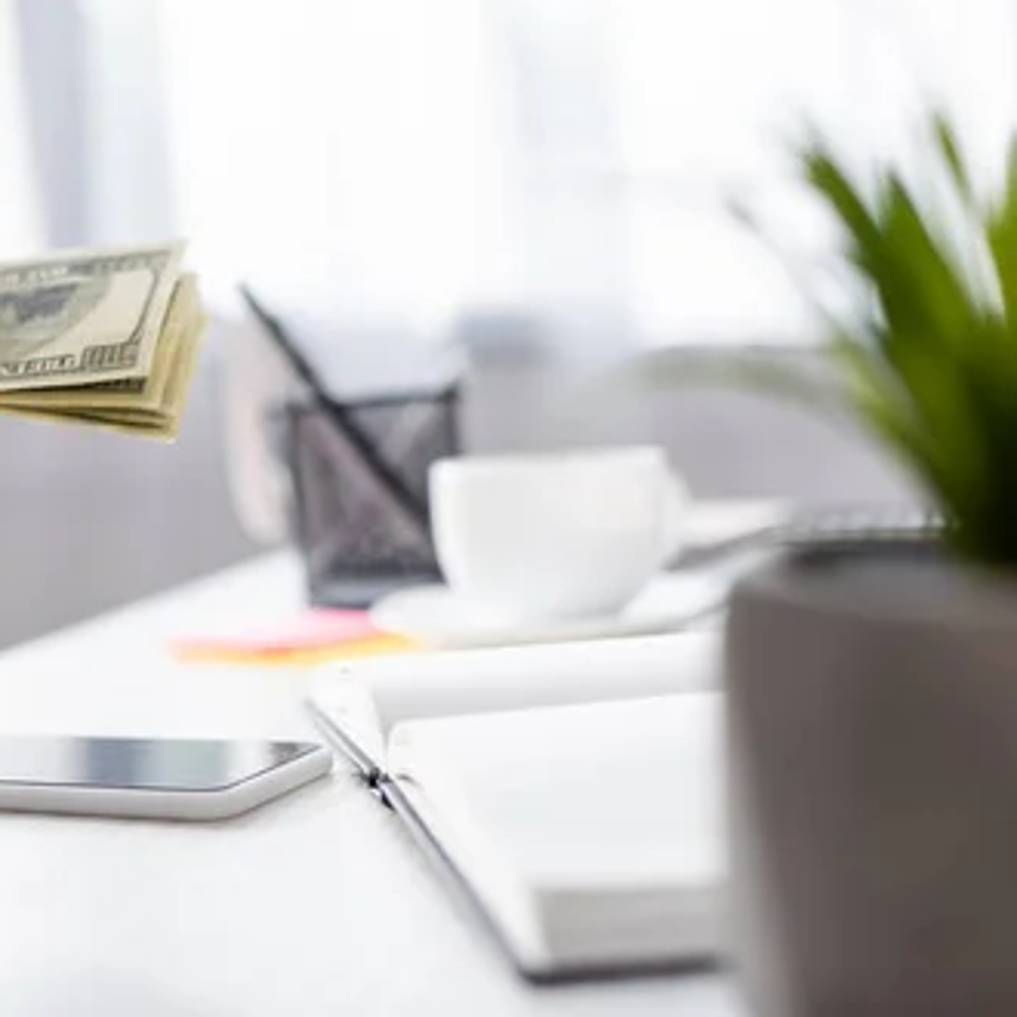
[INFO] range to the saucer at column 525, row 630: 44.4 inches
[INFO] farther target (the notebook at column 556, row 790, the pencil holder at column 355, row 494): The pencil holder
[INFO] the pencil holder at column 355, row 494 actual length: 3.7 inches
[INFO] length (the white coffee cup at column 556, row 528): 3.6 inches
